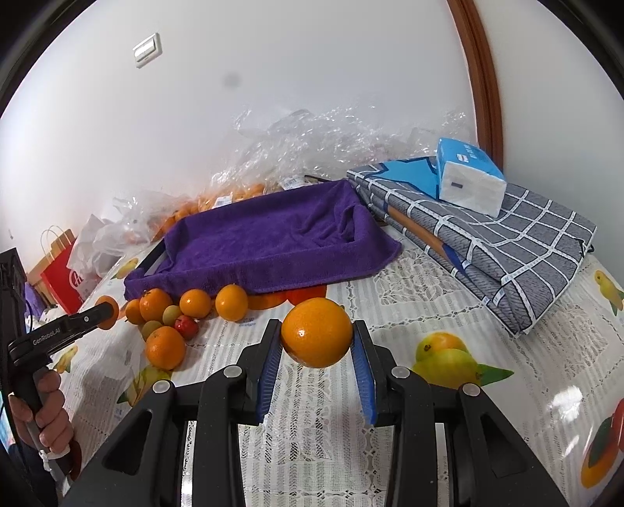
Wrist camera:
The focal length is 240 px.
### Not the pixel distance, the real one: how far is the surface at (x=442, y=148) from the surface at (x=208, y=359)?
15.5in

### How far off is the surface at (x=233, y=290) from whoever took this picture?
8.4in

### The surface at (x=157, y=360) — depth?
6.4in

### Which is further off, the surface at (x=474, y=260) or the surface at (x=332, y=305)?
the surface at (x=474, y=260)

### How long would a straight line from the surface at (x=332, y=305) to the surface at (x=427, y=318) be?
4.1in

### Relative to the camera, is the surface at (x=208, y=359) farther off than the surface at (x=442, y=148)? Answer yes or no.
no

### how far the surface at (x=157, y=360) from the surface at (x=233, y=290)
3.9in

### At what distance from the camera does the surface at (x=427, y=318) appear?
6.8in

